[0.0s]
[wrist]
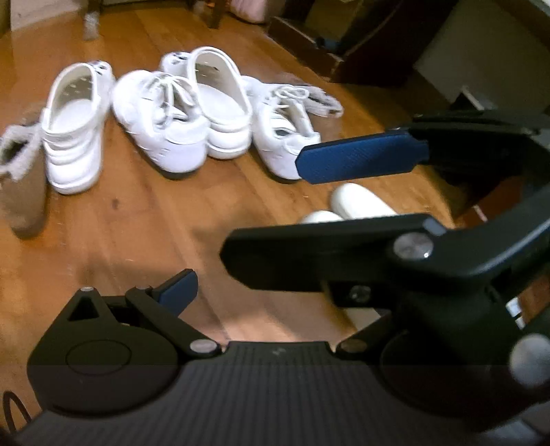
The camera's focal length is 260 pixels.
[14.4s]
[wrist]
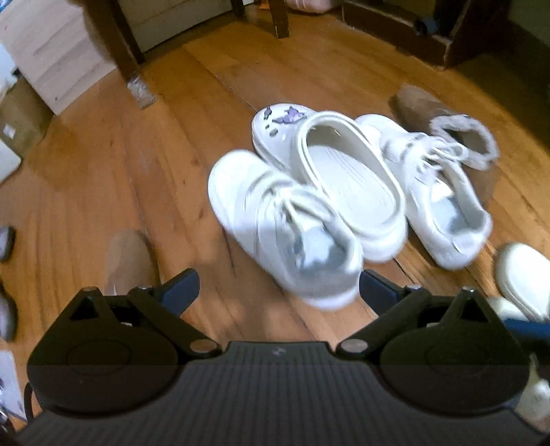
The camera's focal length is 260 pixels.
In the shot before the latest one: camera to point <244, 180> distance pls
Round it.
The camera is 37 cm from point <244, 180>.
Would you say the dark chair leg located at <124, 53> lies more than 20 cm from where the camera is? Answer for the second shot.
Yes
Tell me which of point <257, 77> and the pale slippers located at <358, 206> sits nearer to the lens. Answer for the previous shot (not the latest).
The pale slippers located at <358, 206> is closer to the camera.
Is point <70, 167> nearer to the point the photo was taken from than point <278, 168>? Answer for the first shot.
Yes
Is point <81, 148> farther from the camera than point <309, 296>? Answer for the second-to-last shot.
No
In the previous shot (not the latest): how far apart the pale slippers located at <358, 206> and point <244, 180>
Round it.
Close to 18 cm.
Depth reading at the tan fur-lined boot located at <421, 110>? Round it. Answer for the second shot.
I'd say 34 cm.
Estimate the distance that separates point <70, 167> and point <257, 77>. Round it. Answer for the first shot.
Estimated: 47 cm.
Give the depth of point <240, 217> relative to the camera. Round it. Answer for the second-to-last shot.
Depth: 34 cm.
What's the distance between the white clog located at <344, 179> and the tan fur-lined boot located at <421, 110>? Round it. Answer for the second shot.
It's about 20 cm.
